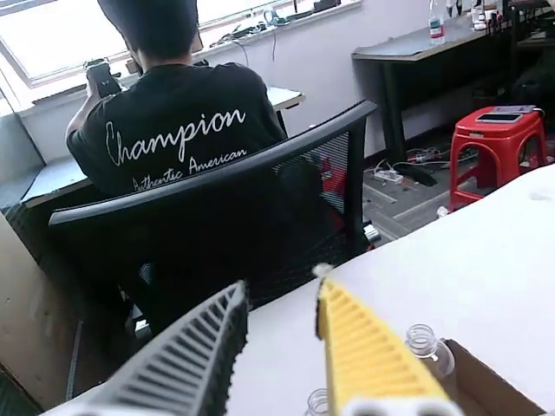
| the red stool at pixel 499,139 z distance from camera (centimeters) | 148 |
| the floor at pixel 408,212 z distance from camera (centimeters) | 192 |
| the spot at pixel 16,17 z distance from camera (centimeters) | 183 |
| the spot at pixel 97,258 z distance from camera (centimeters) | 58 |
